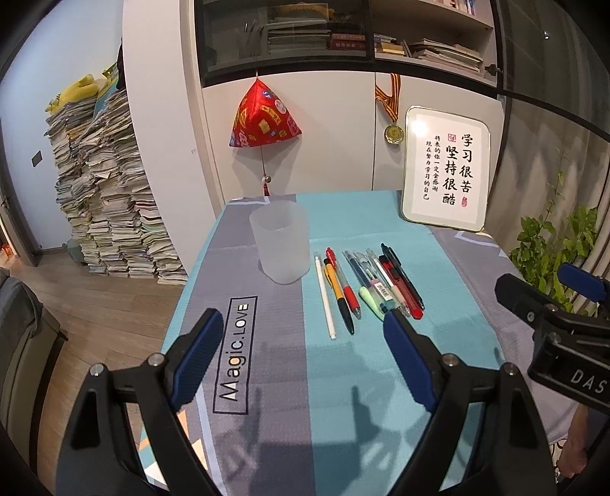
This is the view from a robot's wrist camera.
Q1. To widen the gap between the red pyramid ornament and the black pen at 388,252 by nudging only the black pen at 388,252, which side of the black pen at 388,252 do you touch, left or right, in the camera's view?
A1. Left.

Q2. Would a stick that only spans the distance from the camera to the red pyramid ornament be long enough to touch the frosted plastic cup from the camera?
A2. Yes.

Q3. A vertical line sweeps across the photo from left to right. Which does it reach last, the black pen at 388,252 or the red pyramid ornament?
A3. The black pen.

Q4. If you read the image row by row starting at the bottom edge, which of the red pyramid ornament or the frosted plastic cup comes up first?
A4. The frosted plastic cup.

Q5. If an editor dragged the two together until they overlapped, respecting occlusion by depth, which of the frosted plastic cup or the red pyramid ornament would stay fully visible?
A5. The frosted plastic cup.

